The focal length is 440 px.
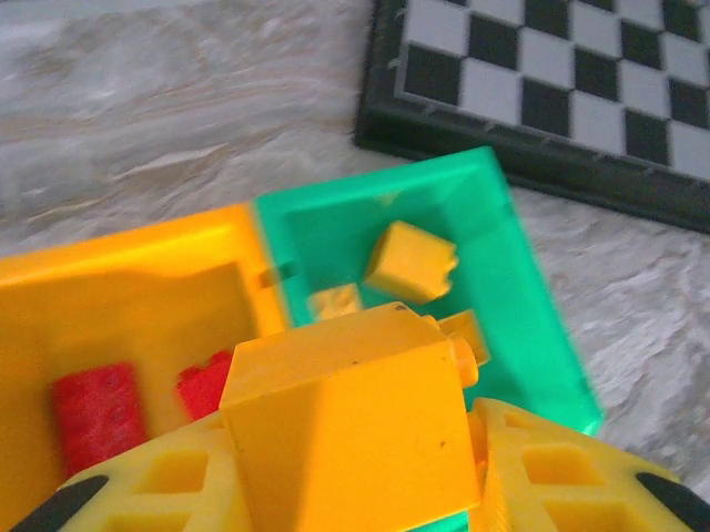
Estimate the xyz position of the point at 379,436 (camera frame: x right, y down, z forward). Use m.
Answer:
(0.003, 0.029, 0.073)

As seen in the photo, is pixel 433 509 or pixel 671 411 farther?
pixel 671 411

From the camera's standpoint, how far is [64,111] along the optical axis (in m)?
0.253

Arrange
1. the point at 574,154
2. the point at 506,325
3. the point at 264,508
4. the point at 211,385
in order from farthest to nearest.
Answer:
the point at 574,154
the point at 506,325
the point at 211,385
the point at 264,508

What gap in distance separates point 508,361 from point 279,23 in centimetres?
26.9

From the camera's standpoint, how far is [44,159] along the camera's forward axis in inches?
9.58

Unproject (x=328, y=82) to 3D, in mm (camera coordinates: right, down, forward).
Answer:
(-22, -127, 299)

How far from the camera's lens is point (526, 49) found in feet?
0.961

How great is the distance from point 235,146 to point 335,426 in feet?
0.772

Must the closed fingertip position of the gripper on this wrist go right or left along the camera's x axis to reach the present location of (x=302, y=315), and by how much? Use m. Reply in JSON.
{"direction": "left", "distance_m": 0.025}

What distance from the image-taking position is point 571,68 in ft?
0.981

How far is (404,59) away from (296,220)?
14.0cm

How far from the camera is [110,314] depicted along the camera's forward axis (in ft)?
0.736

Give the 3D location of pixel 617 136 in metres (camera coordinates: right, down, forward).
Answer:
(0.174, -0.088, 0.293)

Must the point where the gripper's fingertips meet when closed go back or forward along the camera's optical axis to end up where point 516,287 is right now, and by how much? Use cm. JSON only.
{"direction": "forward", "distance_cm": 12.1}

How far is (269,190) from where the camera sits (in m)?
0.269

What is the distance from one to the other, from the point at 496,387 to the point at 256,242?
6.38 inches

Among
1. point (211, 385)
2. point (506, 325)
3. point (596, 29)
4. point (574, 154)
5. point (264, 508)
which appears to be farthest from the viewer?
point (596, 29)

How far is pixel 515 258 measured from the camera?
209 millimetres

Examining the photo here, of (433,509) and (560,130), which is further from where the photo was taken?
(560,130)

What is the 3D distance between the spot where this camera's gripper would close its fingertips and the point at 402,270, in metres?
0.152

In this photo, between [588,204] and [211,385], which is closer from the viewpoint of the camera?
[211,385]

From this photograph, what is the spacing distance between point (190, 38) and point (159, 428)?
241mm

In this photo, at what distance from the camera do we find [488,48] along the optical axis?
28.6 cm

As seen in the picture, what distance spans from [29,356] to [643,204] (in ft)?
1.282

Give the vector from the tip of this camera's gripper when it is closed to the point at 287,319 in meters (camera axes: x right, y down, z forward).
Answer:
(-0.030, -0.014, 0.081)

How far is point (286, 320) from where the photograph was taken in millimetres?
175
